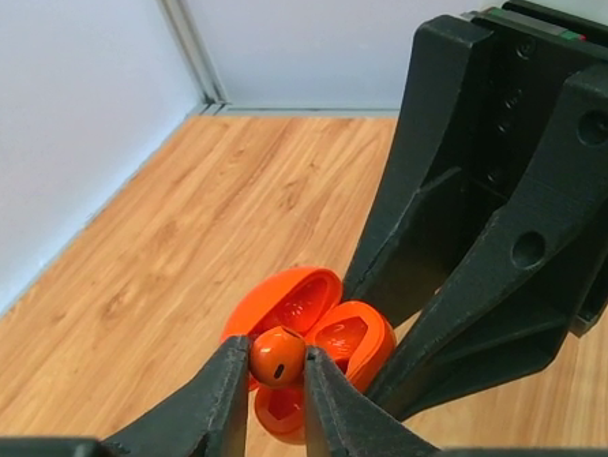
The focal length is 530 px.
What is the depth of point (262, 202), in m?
0.63
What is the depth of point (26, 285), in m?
0.67
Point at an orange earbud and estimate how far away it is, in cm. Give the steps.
Pixel: (277, 356)
Endpoints: (278, 326), (278, 386)
Apparent size = 386 - 326 = 60 px
True size ~ 1.6 cm
Distance = focal length * true size / apparent size = 530 * 1.6 / 60 = 14.1 cm
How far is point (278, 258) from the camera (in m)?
0.56
